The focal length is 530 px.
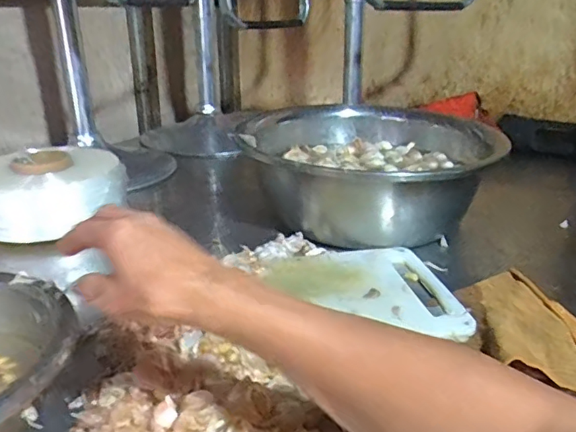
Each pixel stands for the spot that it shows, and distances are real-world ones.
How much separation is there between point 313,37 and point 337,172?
3.374ft

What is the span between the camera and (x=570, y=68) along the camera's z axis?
1326 millimetres

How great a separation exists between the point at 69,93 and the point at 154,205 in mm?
558

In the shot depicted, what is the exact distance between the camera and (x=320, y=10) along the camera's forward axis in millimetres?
1603

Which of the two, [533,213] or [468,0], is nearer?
[468,0]

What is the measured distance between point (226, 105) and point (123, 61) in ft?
1.529

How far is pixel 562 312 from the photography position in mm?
659

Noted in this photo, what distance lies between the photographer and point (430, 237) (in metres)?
0.878

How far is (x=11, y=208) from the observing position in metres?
0.843

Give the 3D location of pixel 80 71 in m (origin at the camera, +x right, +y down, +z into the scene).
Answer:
(-0.439, -0.306, 1.151)

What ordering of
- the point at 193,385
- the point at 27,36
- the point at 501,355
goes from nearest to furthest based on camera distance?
the point at 193,385 < the point at 501,355 < the point at 27,36

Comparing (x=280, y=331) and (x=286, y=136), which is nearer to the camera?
(x=280, y=331)

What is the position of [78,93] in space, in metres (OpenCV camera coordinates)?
(-0.449, -0.264, 1.167)

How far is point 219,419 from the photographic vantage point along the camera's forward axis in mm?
459

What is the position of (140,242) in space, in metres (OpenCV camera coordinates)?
(-0.107, 0.019, 0.392)

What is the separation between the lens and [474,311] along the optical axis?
0.670 metres

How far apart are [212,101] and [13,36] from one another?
0.485 meters

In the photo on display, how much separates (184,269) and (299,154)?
0.680m

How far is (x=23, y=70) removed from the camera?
131.8 centimetres

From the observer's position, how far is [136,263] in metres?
0.387

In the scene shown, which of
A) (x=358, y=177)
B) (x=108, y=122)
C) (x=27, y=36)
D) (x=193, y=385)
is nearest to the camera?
(x=193, y=385)

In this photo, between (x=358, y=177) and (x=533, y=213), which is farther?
(x=533, y=213)

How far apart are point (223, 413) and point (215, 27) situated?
1.586m
